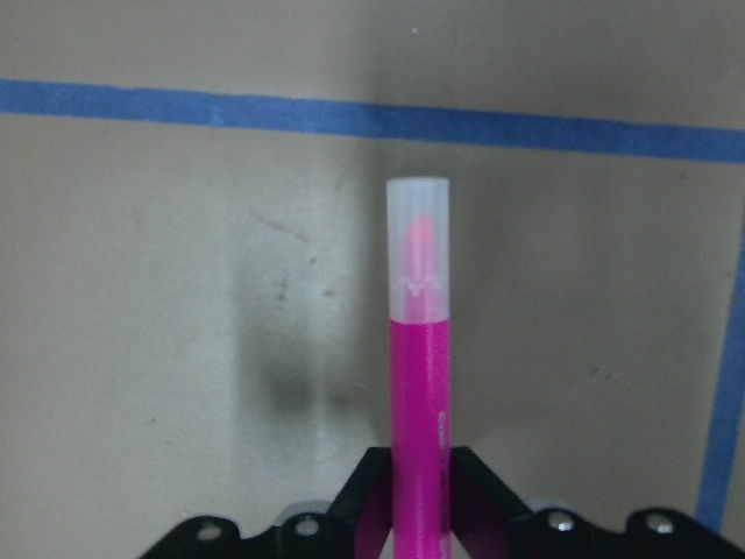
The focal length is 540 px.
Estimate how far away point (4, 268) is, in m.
0.17
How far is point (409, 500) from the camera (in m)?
0.12
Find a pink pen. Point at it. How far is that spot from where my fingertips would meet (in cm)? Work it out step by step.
Where the fingertips would meet: pixel (417, 475), depth ≈ 16.0 cm
Pink pen: pixel (417, 200), depth ≈ 14.5 cm
Ahead = object depth − fingertip depth = 14.5 − 16.0 = -1.5 cm
Right of the fingertips ≈ -0.1 cm
Down from the fingertips ≈ -7.9 cm
Distance = √(ahead² + right² + down²) = √((-1.5)² + (-0.1)² + (-7.9)²) = 8.0 cm
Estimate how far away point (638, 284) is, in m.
0.17
